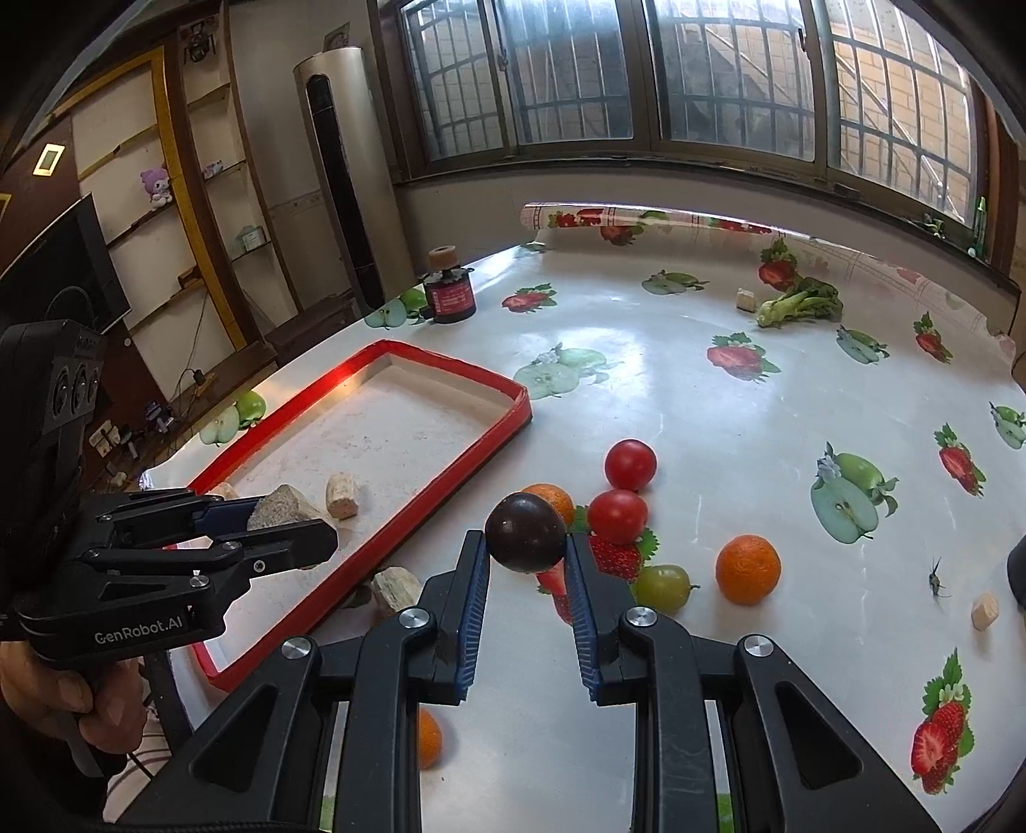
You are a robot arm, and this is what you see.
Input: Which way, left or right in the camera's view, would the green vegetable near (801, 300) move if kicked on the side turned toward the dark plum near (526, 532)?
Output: right
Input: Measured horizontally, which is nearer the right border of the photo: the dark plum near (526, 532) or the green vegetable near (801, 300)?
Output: the green vegetable
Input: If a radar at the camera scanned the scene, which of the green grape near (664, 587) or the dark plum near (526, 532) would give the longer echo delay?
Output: the green grape
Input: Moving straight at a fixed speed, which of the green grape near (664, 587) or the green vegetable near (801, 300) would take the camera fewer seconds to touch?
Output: the green grape
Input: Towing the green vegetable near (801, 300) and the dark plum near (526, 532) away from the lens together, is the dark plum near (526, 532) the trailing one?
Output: yes
